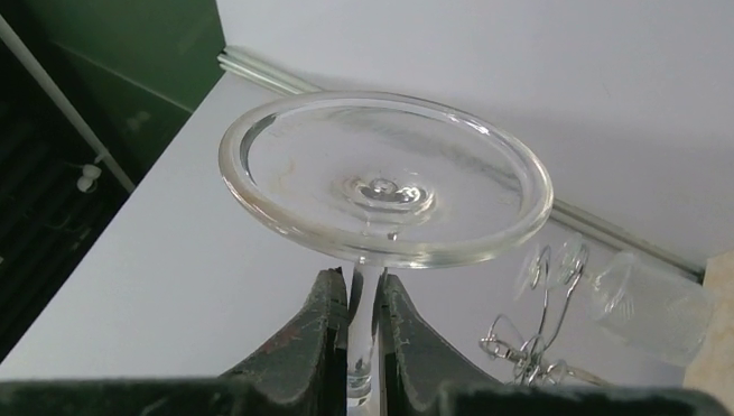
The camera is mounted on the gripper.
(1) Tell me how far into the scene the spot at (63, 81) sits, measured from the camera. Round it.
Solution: 1.84 m
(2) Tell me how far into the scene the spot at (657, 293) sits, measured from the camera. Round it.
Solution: 0.39 m
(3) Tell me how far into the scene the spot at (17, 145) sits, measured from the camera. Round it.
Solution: 1.91 m
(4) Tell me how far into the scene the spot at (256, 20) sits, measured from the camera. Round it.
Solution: 0.83 m
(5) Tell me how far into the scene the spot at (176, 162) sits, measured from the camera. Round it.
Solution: 0.85 m
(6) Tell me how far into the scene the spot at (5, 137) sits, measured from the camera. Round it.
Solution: 1.86 m
